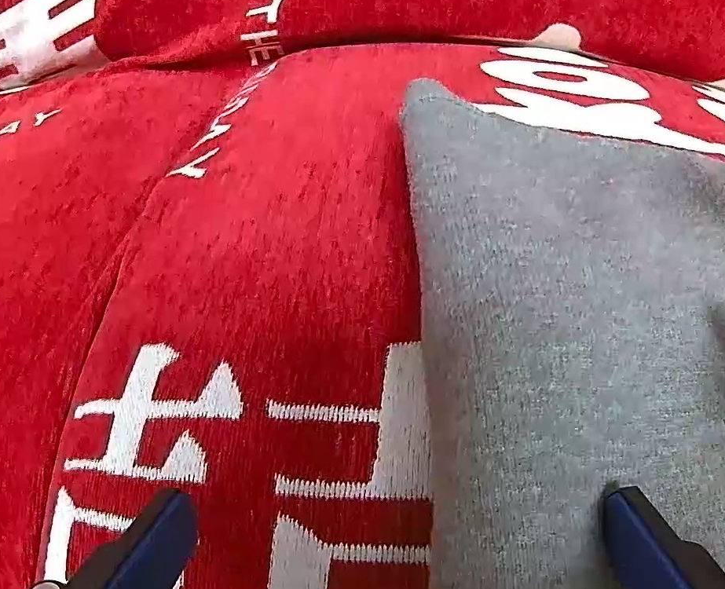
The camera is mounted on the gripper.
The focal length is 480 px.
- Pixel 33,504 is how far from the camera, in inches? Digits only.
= 6.4
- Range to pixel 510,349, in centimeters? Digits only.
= 12.2
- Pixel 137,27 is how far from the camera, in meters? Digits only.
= 0.371
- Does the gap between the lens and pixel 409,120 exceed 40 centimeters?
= No.
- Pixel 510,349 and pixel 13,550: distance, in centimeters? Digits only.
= 21.8
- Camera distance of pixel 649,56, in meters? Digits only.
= 0.351
